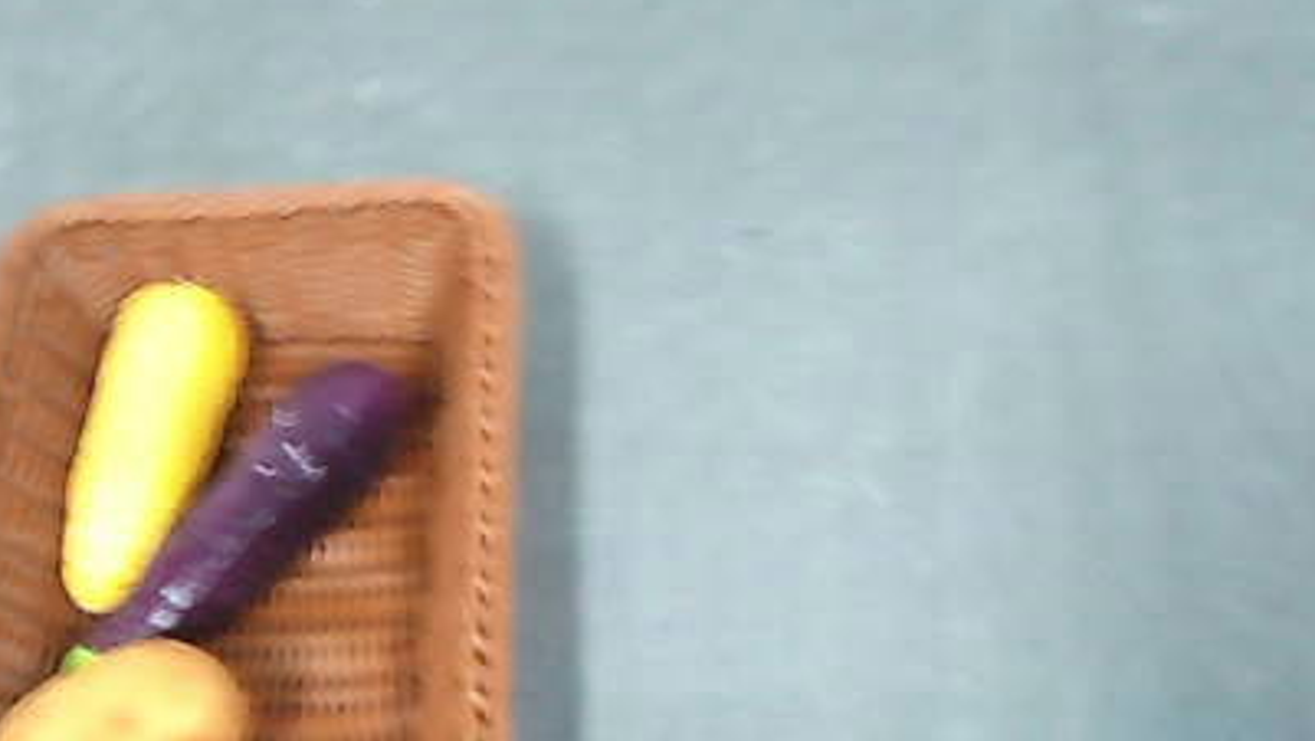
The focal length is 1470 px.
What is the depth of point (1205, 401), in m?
0.57
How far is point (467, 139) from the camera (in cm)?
64.2
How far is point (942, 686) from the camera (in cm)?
52.0
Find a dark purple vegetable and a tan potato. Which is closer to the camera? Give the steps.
Dark purple vegetable: pixel (309, 463), depth ≈ 50.9 cm
Tan potato: pixel (136, 736), depth ≈ 44.7 cm
Comparison: 44.7 < 50.9
Closer: tan potato
